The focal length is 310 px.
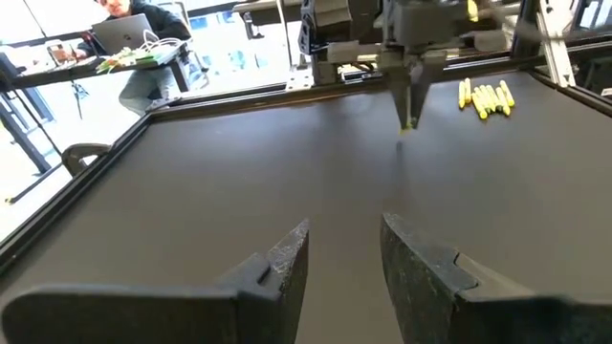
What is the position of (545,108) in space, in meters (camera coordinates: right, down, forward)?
(0.331, -0.093, 0.428)

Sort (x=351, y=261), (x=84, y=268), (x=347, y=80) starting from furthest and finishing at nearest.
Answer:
(x=347, y=80), (x=84, y=268), (x=351, y=261)

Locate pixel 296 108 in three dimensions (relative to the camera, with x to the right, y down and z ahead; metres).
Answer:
(-0.021, -0.119, 0.555)

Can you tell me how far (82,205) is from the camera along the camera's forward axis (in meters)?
0.40

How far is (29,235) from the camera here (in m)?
0.35

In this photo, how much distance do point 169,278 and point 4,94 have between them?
2.72m

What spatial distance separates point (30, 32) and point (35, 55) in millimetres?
1166

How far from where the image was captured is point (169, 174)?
1.432 feet

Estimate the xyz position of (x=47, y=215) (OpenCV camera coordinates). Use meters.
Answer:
(-0.320, 0.049, 0.374)

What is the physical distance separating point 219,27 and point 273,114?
2.69 meters

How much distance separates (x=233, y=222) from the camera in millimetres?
334

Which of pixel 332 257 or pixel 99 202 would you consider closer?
pixel 332 257

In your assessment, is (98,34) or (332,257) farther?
(98,34)

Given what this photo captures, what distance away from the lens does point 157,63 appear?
166.8 cm

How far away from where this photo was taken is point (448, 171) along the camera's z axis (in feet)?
1.15

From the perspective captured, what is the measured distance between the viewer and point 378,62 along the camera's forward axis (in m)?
0.33

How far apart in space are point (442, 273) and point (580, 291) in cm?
23.1

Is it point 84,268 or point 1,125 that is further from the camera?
point 1,125

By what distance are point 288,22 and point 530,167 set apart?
2.332 feet

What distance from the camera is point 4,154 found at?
8.414 ft

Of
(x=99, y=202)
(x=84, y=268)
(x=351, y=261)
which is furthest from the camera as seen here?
(x=99, y=202)

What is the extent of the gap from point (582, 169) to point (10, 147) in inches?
141.15

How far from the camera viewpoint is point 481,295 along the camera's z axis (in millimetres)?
56
